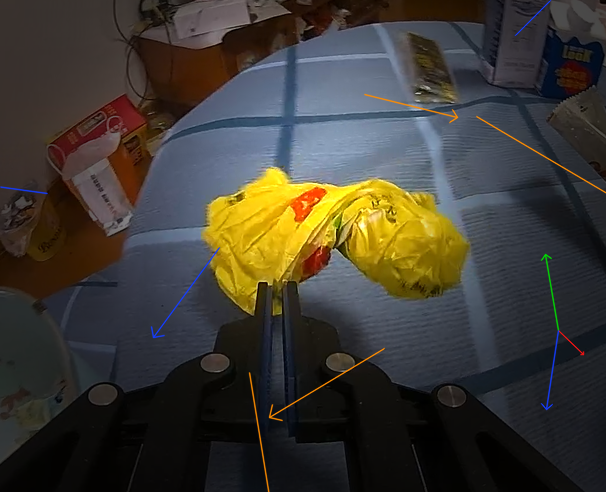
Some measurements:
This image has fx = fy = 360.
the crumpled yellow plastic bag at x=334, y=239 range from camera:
12 centimeters.
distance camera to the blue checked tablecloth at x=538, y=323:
16 centimeters.
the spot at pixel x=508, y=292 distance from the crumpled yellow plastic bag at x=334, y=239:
12 centimeters.
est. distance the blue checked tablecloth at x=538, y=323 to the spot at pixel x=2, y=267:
147 centimeters.
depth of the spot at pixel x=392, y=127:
26 centimeters.
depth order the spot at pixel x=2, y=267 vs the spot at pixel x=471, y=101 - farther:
The spot at pixel x=2, y=267.
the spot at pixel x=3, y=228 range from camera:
87 centimeters.
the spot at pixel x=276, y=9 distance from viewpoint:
108 centimeters.
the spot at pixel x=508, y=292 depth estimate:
17 centimeters.
